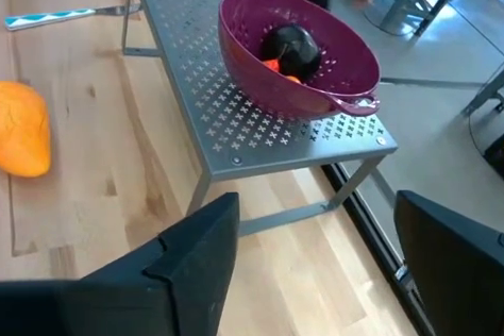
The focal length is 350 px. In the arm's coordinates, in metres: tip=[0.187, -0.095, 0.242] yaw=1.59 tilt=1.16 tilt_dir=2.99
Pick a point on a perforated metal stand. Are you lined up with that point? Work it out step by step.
Perforated metal stand: pixel (264, 121)
Spot straight below the gripper: below the picture
Gap right in the picture ~ 0.007 m
Gap up in the picture ~ 0.175 m
Picture right, in the arm's axes = (cos(yaw), sin(yaw)) = (cos(1.59), sin(1.59)) = (-0.019, 1.000)
Picture up, in the arm's axes = (-sin(yaw), cos(yaw)) = (-1.000, -0.019)
Move = gap right * picture right + gap up * picture up = 0.007 * (-0.019, 1.000) + 0.175 * (-1.000, -0.019) = (-0.175, 0.004) m
Target = tip + move = (0.187, -0.095) + (-0.175, 0.004) = (0.012, -0.091) m
Distance to move = sqrt((-0.175)**2 + 0.004**2) = 0.175 m
Lined up (within 0.02 m)? 0.175 >= 0.02, so no
